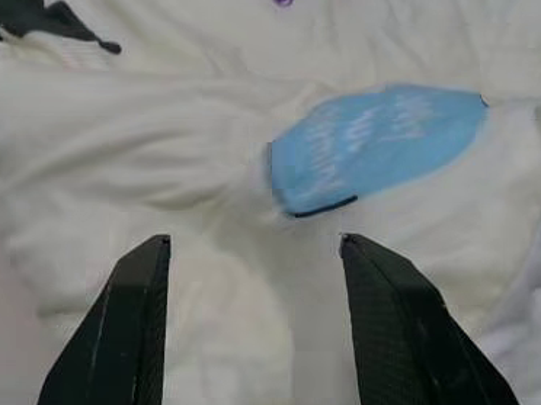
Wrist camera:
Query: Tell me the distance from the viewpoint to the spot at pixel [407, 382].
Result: It's about 0.083 m away.
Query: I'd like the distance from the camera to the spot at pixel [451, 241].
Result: The camera is 0.210 m from the spot at pixel [451, 241].
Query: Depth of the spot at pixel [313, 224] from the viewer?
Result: The camera is 0.246 m from the spot at pixel [313, 224].
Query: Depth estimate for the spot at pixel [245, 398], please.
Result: The depth is 0.267 m.
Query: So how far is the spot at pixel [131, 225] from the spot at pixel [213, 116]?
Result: ~0.070 m
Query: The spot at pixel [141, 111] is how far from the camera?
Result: About 0.308 m from the camera.
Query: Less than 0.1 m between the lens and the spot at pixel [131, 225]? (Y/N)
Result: N
